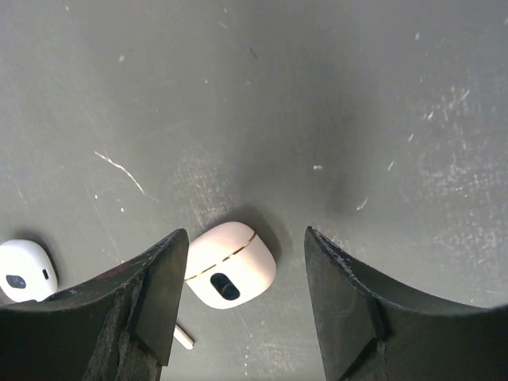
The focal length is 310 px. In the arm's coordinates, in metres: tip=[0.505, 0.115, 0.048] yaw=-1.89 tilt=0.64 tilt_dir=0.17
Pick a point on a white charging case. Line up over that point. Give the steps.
White charging case: pixel (230, 270)
Going straight down, the gripper lands at: (262, 215)
Error right in the image: about -0.011 m
Error up in the image: about -0.025 m
Image right, in the arm's axes = (cos(yaw), sin(yaw)) = (cos(-1.89), sin(-1.89)) = (-0.314, -0.949)
Image up, in the arm's axes = (-sin(yaw), cos(yaw)) = (0.949, -0.314)
Move = error right * image right + error up * image up = -0.011 * (-0.314, -0.949) + (-0.025) * (0.949, -0.314) = (-0.020, 0.018) m
Target = tip + move = (0.505, 0.115) + (-0.020, 0.018) = (0.485, 0.133) m
Distance to move = sqrt((-0.020)^2 + 0.018^2) = 0.027 m
Lined up to begin with (within 0.02 m)? 0.027 >= 0.02, so no
